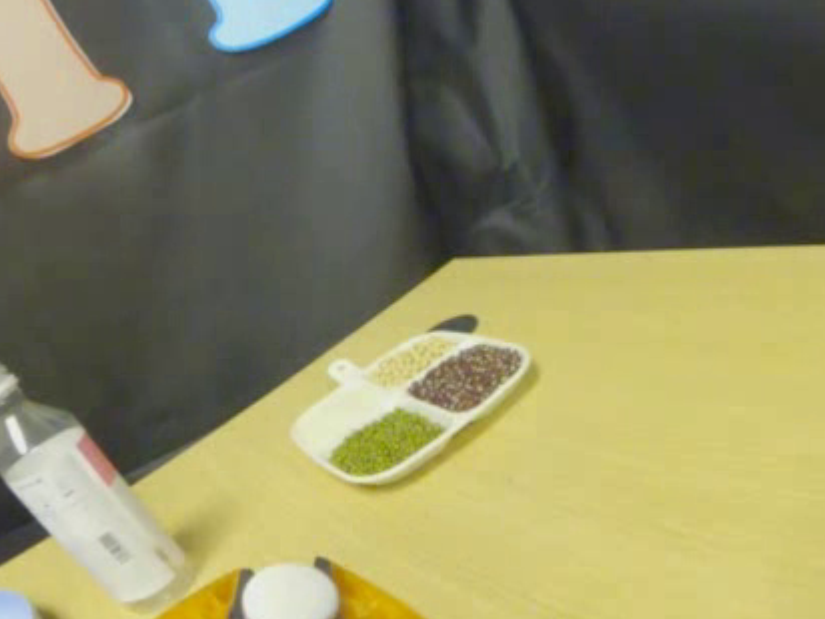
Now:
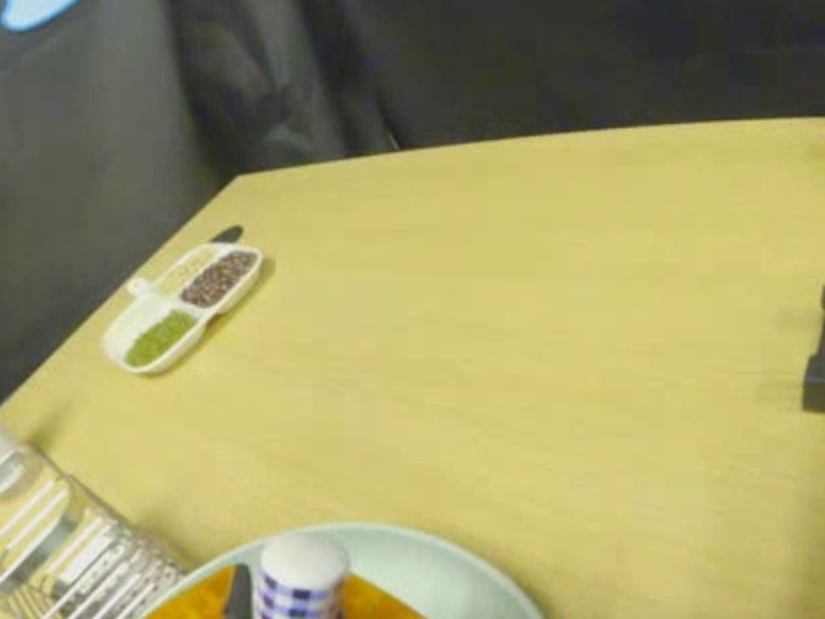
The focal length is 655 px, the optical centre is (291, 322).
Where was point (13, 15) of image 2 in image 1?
[222, 33]
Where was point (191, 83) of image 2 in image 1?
[412, 144]
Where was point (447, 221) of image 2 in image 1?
[760, 328]
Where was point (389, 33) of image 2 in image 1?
[617, 117]
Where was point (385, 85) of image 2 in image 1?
[604, 178]
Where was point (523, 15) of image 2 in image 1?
[765, 110]
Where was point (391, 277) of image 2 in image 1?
[705, 391]
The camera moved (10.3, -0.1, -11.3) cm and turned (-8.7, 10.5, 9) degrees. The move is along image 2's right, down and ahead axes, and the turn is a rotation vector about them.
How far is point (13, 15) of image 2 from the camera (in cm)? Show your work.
Same point in image 1: (222, 33)
Lens distortion: too large to triangulate
Depth ≈ 77.2 cm
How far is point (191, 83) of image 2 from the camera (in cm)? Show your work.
Same point in image 1: (412, 144)
Lens distortion: too large to triangulate
Depth ≈ 92.6 cm
